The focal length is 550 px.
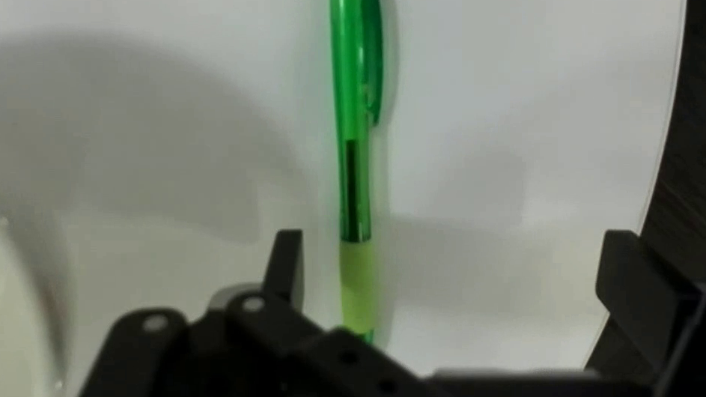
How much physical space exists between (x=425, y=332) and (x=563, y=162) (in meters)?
0.075

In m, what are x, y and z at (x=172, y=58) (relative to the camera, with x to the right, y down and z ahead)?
(-0.052, -0.040, 0.157)

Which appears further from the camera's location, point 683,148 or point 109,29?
point 683,148

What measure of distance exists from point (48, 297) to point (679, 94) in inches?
43.06

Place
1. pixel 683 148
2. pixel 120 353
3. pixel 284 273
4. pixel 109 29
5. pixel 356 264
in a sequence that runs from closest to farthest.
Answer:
pixel 120 353, pixel 284 273, pixel 109 29, pixel 356 264, pixel 683 148

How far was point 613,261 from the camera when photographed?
15.2cm

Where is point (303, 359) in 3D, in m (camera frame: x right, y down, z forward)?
(-0.008, 0.026, 0.091)

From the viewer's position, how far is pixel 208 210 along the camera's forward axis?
174mm

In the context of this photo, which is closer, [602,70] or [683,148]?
[602,70]

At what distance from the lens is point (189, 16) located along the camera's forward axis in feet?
0.506

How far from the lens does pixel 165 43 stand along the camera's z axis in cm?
15.6

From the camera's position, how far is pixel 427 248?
0.186 meters

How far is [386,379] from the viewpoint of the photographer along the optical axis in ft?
0.286

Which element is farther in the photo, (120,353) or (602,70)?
(602,70)

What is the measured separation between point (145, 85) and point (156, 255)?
54 millimetres

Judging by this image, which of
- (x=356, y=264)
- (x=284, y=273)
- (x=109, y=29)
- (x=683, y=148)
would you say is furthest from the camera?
(x=683, y=148)

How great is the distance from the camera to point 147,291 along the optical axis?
0.592ft

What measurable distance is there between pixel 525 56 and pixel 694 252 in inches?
44.25

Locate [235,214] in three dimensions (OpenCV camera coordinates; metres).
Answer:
(-0.038, 0.005, 0.175)

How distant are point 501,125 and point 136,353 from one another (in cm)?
12.5

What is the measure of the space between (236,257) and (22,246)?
78 millimetres

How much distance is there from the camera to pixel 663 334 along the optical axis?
131mm

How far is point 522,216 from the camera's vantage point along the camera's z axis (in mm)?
185
